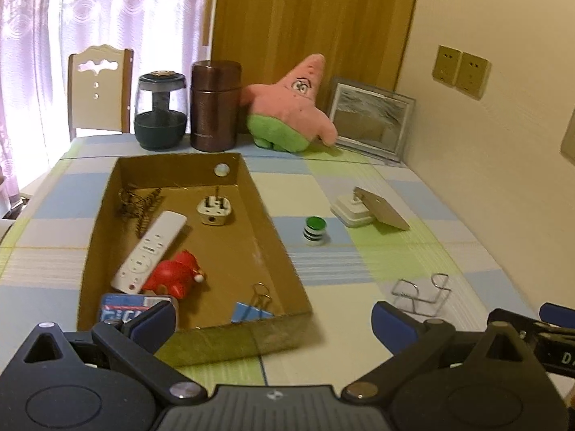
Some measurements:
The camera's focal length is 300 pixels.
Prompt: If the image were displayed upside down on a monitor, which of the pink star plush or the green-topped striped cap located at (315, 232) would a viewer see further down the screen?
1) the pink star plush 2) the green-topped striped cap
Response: 1)

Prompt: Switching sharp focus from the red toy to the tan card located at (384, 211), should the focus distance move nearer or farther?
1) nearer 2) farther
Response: 2)

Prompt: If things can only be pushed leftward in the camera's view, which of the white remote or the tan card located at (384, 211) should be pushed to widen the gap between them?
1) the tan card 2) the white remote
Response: 2)

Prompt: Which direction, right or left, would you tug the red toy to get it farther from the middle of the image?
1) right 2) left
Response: 2)

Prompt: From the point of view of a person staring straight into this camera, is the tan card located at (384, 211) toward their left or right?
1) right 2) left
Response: 2)

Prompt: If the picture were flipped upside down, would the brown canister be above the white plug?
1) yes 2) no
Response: 2)

